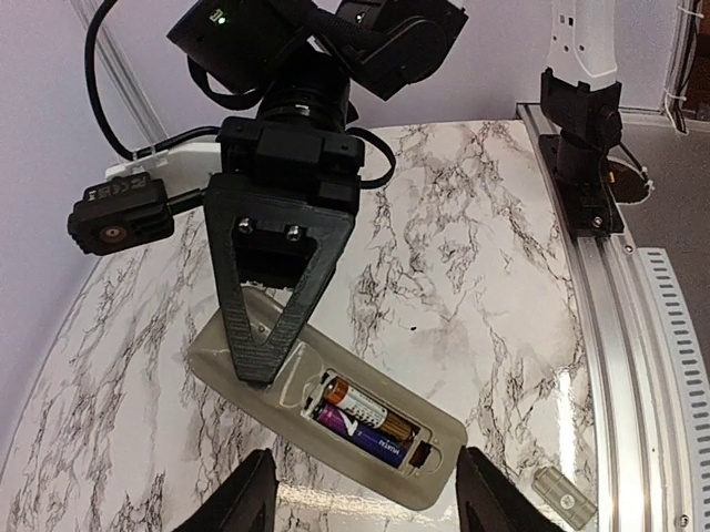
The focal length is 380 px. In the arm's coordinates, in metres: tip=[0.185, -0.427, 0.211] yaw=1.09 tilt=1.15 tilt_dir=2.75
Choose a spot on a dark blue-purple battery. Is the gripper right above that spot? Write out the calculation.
Dark blue-purple battery: pixel (326, 415)
Where the gripper would land: (397, 498)
Error right in the picture ≈ -0.025 m
Error up in the picture ≈ 0.032 m
Picture right, in the arm's axes = (cos(yaw), sin(yaw)) = (cos(1.09), sin(1.09)) = (0.462, 0.887)
Picture up, in the arm's axes = (-sin(yaw), cos(yaw)) = (-0.887, 0.462)
Move = error right × picture right + error up × picture up = -0.025 × (0.462, 0.887) + 0.032 × (-0.887, 0.462) = (-0.040, -0.007) m
New position = tip + move = (0.185, -0.427) + (-0.040, -0.007) = (0.145, -0.434) m
Distance to move = √((-0.040)² + (-0.007)²) = 0.041 m
Lined up (within 0.02 m)? 0.041 ≥ 0.02, so no
